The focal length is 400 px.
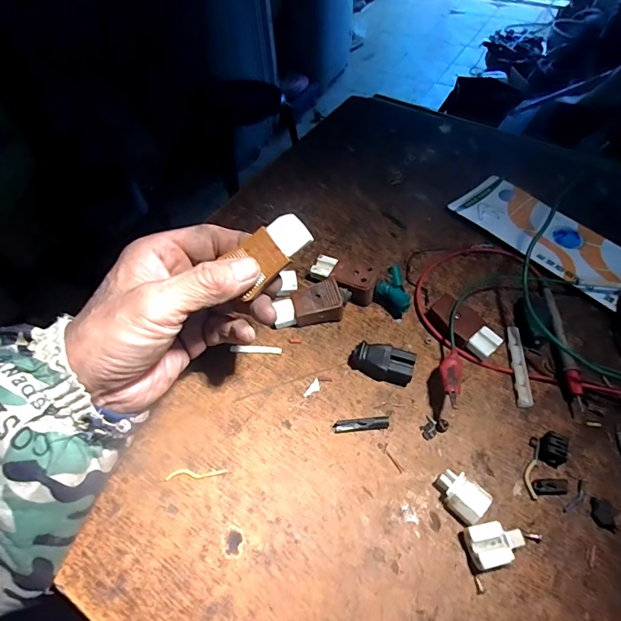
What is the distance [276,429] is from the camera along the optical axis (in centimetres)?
29.3

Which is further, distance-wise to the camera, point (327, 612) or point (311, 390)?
point (311, 390)

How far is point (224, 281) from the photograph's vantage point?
0.22 m

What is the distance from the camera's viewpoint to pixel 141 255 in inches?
9.26

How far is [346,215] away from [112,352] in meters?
0.28

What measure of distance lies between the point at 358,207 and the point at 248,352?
0.660 ft

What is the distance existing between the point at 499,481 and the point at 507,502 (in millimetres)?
13

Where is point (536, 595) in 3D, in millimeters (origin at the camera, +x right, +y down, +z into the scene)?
(131, 166, 235)

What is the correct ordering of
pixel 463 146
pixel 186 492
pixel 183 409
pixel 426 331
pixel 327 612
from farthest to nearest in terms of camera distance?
pixel 463 146 → pixel 426 331 → pixel 183 409 → pixel 186 492 → pixel 327 612

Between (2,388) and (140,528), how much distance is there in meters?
0.12

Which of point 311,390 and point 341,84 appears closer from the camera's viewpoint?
point 311,390

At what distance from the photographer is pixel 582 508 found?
26.2cm

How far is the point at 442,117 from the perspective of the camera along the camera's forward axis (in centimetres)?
53.7

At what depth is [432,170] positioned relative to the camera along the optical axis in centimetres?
46.7

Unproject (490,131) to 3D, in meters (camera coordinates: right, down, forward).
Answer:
(0.229, -0.228, 0.514)

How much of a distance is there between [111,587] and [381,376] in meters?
0.21

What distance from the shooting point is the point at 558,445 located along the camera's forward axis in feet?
0.89

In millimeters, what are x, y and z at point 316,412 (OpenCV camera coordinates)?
(4, 76, 300)

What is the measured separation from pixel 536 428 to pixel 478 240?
188mm

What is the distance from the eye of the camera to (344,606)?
232 mm

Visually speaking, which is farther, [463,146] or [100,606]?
[463,146]

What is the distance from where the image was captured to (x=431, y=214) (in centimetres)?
42.3

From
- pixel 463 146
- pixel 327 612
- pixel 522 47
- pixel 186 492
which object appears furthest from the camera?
pixel 522 47
